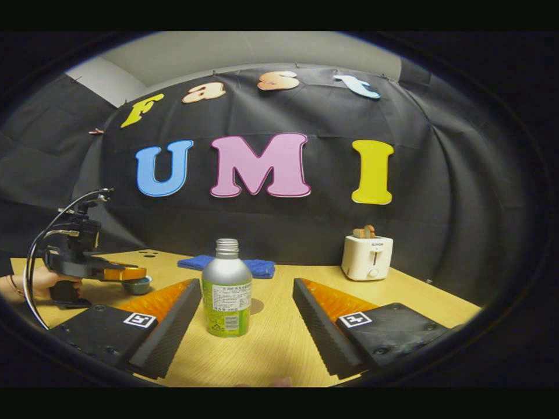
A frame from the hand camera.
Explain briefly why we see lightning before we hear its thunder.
Light travels much faster than sound, so the flash reaches us first.
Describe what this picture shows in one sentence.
A wide-angle view shows gripper jaws around an open metal bottle on a wooden table, with a blue cloth, a small white toaster and colourful letters on a black backdrop behind it.
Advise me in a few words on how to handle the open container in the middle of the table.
Grip its body gently and keep it upright.
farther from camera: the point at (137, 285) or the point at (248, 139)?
The point at (248, 139)
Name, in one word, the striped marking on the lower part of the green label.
Barcode
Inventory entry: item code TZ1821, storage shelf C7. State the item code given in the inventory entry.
The item code is TZ1821.
